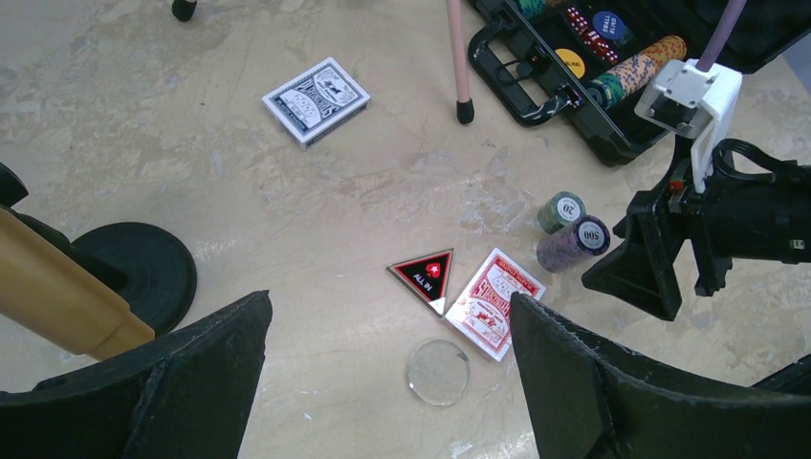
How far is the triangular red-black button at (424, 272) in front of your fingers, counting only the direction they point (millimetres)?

Roughly 157 mm.

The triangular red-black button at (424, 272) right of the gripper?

yep

